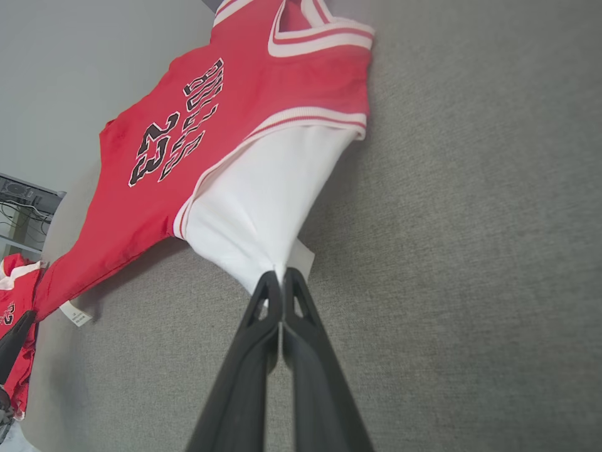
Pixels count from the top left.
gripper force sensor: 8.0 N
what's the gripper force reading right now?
8.0 N
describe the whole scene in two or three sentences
a red jersey with white trim and dark lettering lies on a plain grey surface, with dark gripper fingers closed on its white fabric. at the left edge there's another bit of red and white fabric with a number on it, next to something dark. some wires and equipment show in the background on the left.
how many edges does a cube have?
12 edges
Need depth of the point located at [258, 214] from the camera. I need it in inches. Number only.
5.6
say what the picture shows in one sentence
a dark gripper is pinching the white part of a red and white sports jersey lying on a grey surface.
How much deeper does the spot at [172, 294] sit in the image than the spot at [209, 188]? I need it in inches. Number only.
2.7
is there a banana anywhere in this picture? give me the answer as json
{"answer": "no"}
